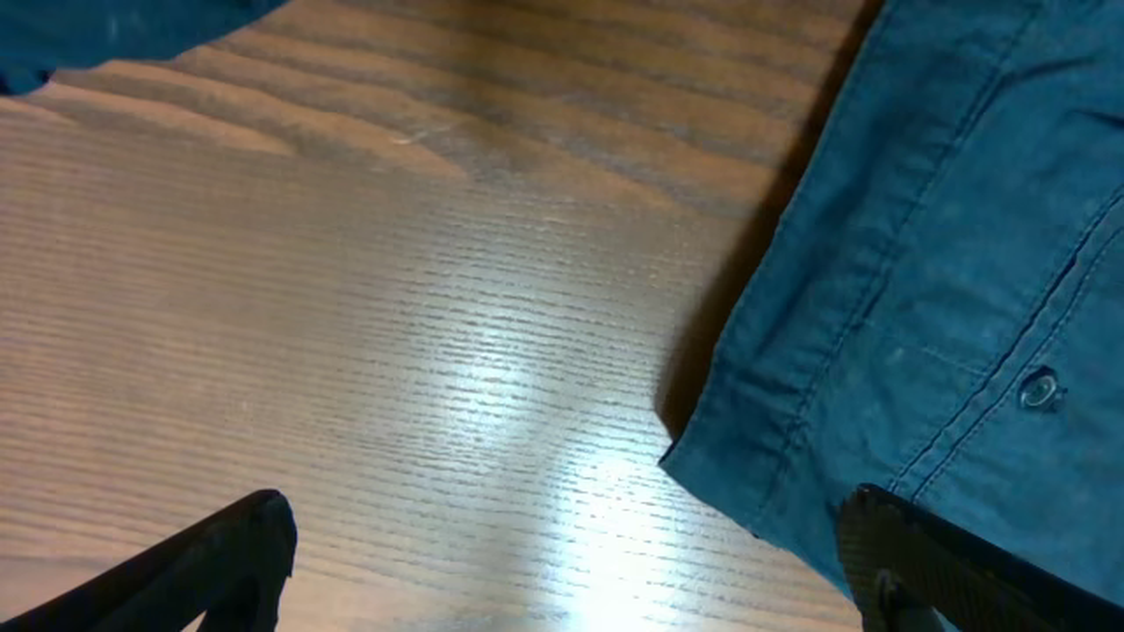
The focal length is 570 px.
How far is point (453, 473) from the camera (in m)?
0.23
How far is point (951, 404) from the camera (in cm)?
20.5
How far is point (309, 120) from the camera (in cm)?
18.9
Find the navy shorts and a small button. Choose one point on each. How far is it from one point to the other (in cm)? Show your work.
Navy shorts: at (919, 366), depth ≈ 19.9 cm
Small button: at (1040, 392), depth ≈ 20.3 cm
Offset across the image ≈ 4.8 cm
Depth offset = 20.3 − 19.9 = 0.4 cm
Distance = √(offset across the image² + depth offset²) = √(4.8² + 0.4²) = 4.8 cm
